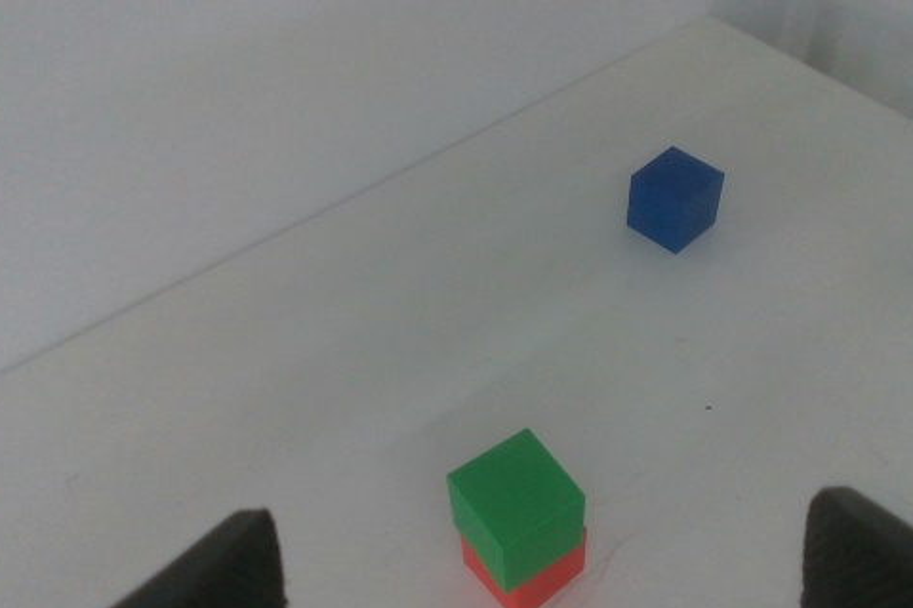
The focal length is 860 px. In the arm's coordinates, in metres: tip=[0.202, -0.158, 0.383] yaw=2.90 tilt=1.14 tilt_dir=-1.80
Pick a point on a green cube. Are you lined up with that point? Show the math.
Green cube: at (513, 500)
Where the gripper would land if it went straight down: below the image
Offset right in the image ≈ -0.020 m
Offset up in the image ≈ 0.172 m
Image right, in the arm's axes = (cos(yaw), sin(yaw)) = (cos(2.90), sin(2.90)) = (-0.971, 0.239)
Image up, in the arm's axes = (-sin(yaw), cos(yaw)) = (-0.239, -0.971)
Move = offset right · image right + offset up · image up = -0.020 · (-0.971, 0.239) + 0.172 · (-0.239, -0.971) = (-0.022, -0.172) m
Target = tip + move = (0.202, -0.158) + (-0.022, -0.172) = (0.180, -0.330) m
Length of the move = √((-0.022)² + (-0.172)²) = 0.173 m
Lined up (within 0.02 m)? 0.173 ≥ 0.02, so no
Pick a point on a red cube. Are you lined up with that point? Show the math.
Red cube: at (525, 599)
Where the gripper would land if it went straight down: below the image
Offset right in the image ≈ -0.019 m
Offset up in the image ≈ 0.159 m
Image right, in the arm's axes = (cos(yaw), sin(yaw)) = (cos(2.90), sin(2.90)) = (-0.971, 0.239)
Image up, in the arm's axes = (-sin(yaw), cos(yaw)) = (-0.239, -0.971)
Move = offset right · image right + offset up · image up = -0.019 · (-0.971, 0.239) + 0.159 · (-0.239, -0.971) = (-0.020, -0.159) m
Target = tip + move = (0.202, -0.158) + (-0.020, -0.159) = (0.182, -0.317) m
Length of the move = √((-0.020)² + (-0.159)²) = 0.160 m
Lined up (within 0.02 m)? 0.160 ≥ 0.02, so no
